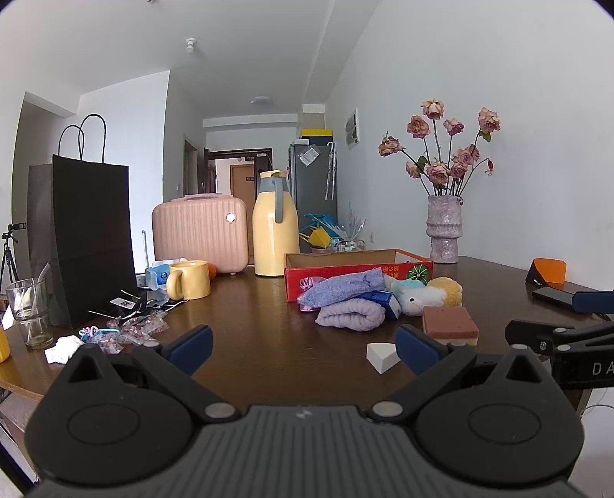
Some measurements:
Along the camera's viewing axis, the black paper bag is 46.9 cm out.
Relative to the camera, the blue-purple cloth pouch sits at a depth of 44.3 cm.
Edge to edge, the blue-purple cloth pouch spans 4.2 cm.
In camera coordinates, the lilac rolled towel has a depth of 43.0 cm.
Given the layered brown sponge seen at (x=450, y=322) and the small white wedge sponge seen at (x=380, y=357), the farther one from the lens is the layered brown sponge.
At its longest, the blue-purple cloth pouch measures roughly 14.7 cm.
